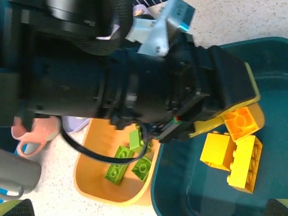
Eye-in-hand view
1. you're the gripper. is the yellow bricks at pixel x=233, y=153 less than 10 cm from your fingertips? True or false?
False.
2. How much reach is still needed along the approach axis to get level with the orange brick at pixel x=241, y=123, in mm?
Approx. 167 mm.
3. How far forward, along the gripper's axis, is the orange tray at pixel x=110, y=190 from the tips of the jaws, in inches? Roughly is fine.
Approx. 11 in.
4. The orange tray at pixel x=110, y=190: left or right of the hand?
Left.
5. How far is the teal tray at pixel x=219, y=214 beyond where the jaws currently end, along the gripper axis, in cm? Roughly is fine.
Approx. 18 cm.
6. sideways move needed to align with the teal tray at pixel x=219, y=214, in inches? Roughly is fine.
Right: 4 in.
